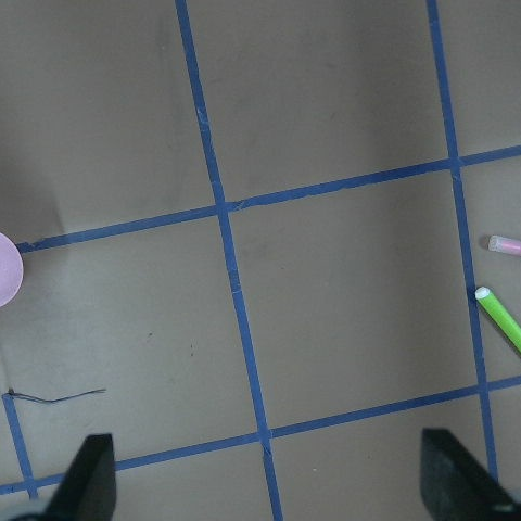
Fill the blank with right or left so the sentence is correct for the camera view: 'The gripper is not to the ___ of the green pen at pixel x=486, y=297.'

Right

If you pull the pink pen at pixel x=503, y=244 toward the centre of the photo, on which side of it are you, left or right?

Left

Which direction, right or left, do you sweep the pink pen at pixel x=503, y=244 to get it closer to the gripper, as the camera sees it?

Left

